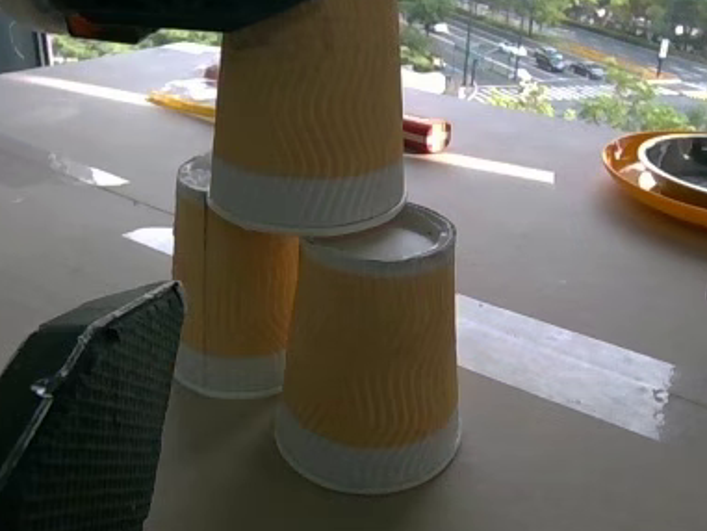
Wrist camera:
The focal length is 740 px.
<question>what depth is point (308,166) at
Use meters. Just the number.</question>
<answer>0.236</answer>
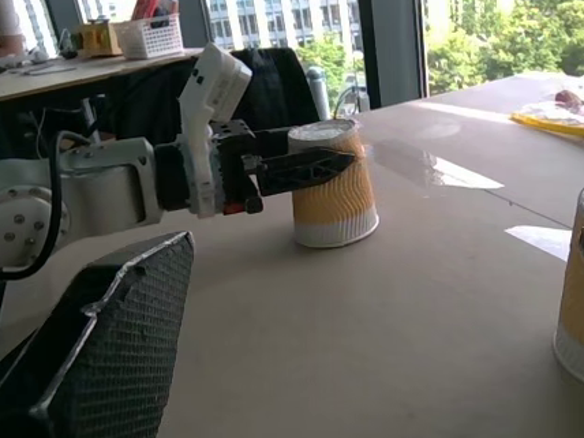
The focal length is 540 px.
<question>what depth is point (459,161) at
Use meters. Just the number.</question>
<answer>0.558</answer>
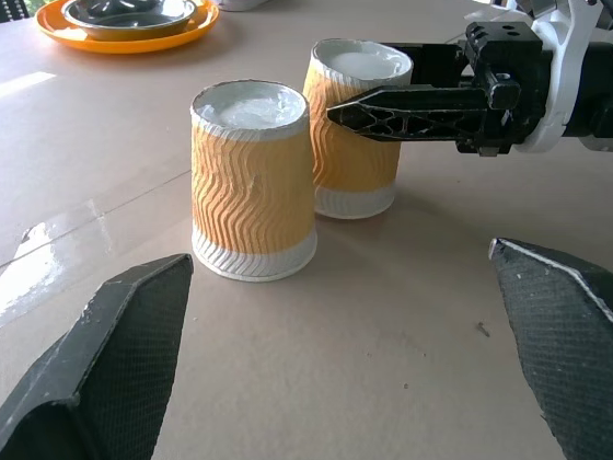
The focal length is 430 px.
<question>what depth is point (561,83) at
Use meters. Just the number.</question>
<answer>0.196</answer>
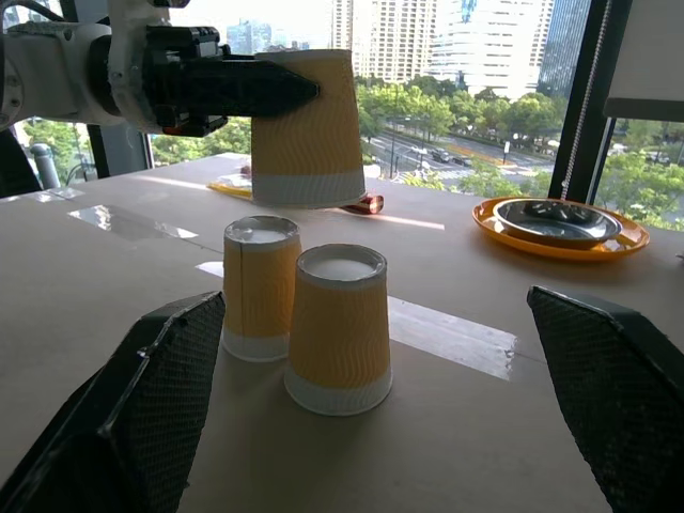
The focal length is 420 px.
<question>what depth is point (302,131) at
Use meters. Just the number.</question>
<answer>0.244</answer>
